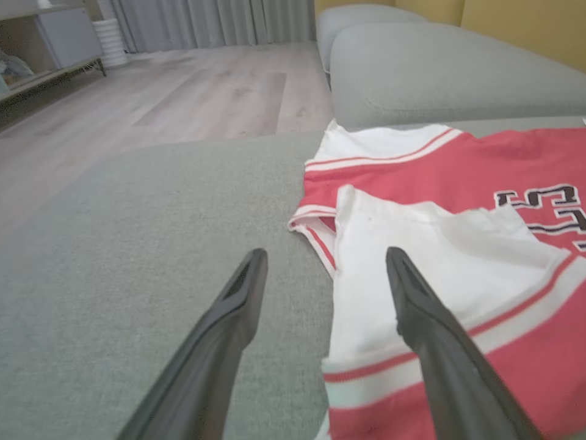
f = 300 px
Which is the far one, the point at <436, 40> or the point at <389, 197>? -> point at <436, 40>
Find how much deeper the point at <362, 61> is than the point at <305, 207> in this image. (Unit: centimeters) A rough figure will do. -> 56
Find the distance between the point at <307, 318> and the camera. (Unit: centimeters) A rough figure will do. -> 16
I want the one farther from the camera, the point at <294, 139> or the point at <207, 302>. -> point at <294, 139>
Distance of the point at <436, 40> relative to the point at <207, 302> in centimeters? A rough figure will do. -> 102
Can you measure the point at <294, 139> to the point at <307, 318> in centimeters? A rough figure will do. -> 25
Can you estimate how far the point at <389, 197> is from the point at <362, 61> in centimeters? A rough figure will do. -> 69
